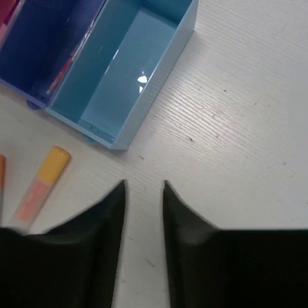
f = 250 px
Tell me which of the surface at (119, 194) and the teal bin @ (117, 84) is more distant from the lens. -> Farther: the teal bin @ (117, 84)
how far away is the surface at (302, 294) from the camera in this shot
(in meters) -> Roughly 0.029 meters from the viewpoint.
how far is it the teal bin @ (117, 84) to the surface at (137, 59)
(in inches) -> ~1.5 inches
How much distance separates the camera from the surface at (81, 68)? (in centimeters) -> Roughly 25.1 centimeters.
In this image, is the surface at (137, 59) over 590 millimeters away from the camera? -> no
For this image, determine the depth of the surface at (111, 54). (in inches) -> 11.5 inches from the camera.
